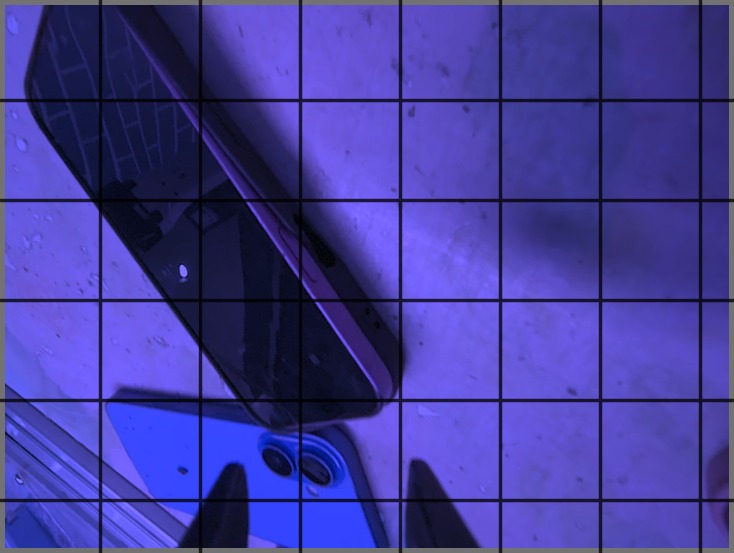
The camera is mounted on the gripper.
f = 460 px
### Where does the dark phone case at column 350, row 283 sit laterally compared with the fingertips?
right: 1.1 cm

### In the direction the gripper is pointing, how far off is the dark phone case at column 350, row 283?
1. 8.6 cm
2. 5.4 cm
2

